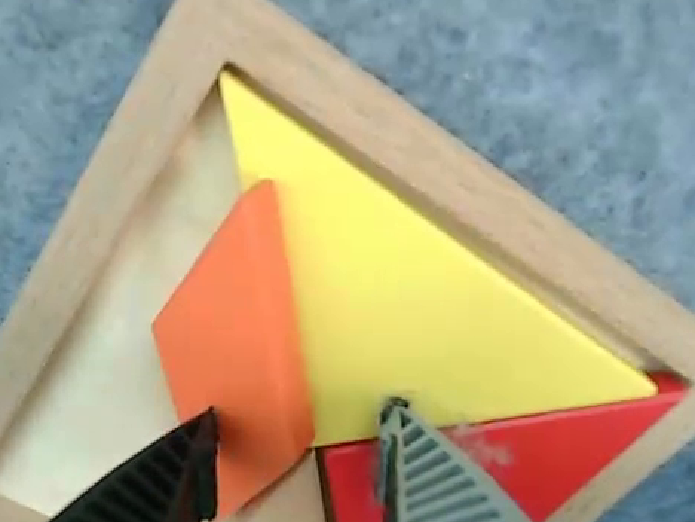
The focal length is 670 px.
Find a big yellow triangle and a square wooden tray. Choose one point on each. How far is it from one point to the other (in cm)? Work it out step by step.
Big yellow triangle: pixel (419, 304), depth ~ 11.2 cm
Square wooden tray: pixel (91, 229), depth ~ 10.8 cm
Difference across the image ~ 5.5 cm
Depth difference = 11.2 - 10.8 = 0.4 cm
Straight-line distance = sqrt(difference across the image**2 + depth difference**2) = sqrt(5.5**2 + 0.4**2) = 5.5 cm
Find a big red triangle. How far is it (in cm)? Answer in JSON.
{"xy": [523, 451], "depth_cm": 12.4}
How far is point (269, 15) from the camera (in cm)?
9.0
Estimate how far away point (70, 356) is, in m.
0.122
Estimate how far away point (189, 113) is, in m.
0.099
